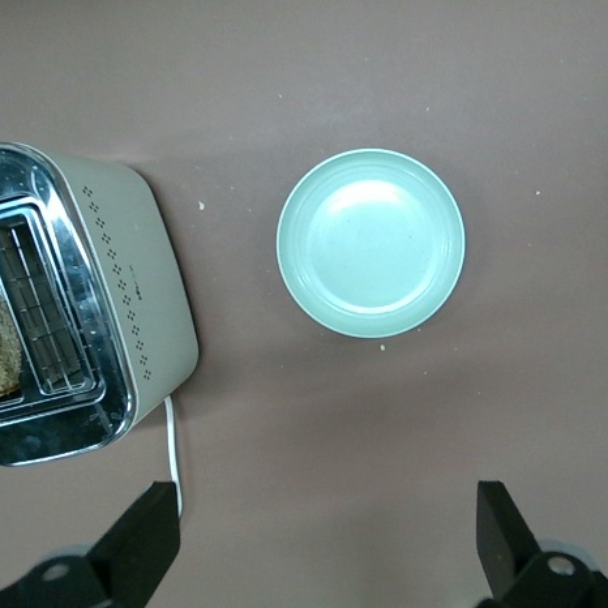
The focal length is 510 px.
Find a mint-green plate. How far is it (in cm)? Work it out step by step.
Position in the image: (371, 235)
Opposite edges: (370, 149), (370, 337)
Span in the image = 337 - 149 = 188 px
Actual span: about 19.8 cm
Depth = focal length * actual span / span in the image = 510 * 19.8 / 188 = 53.7 cm
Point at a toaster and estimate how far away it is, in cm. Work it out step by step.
Position in the image: (63, 235)
Opposite edges: (60, 154), (78, 453)
Span in the image = sqrt((78 - 60)^2 + (453 - 154)^2) = 300 px
Actual span: about 23.8 cm
Depth = focal length * actual span / span in the image = 510 * 23.8 / 300 = 40.5 cm
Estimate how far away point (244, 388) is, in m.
0.58
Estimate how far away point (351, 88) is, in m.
0.53
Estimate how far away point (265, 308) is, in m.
0.57
